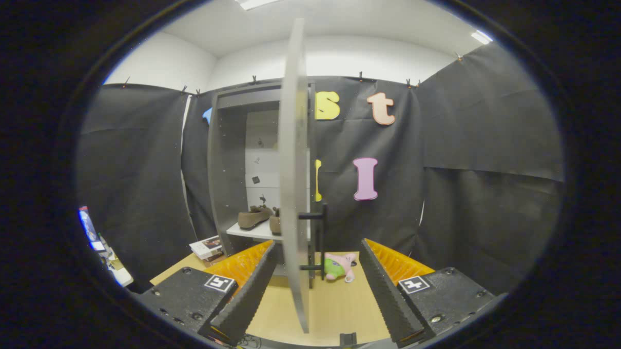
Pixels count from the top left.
The shelf at (251, 231) lies at roughly 599 mm from the camera.
Between pixel (337, 69) and the shoe cabinet at (225, 161), the object deeper in the scene is pixel (337, 69).
The camera's distance to pixel (423, 202) is greater than its distance to pixel (336, 280) by 361 mm.
From where the picture was taken, the plush toy at (339, 267) is about 662 mm away.
The photo places pixel (318, 146) at a depth of 1036 mm.
The distance between the lens and pixel (213, 230) is 1076 mm.
Comparing how far pixel (246, 222) and pixel (345, 194) are from the camera, the nearer is pixel (246, 222).
A straight line from pixel (345, 194) to pixel (213, 230) would be 1028 mm long.
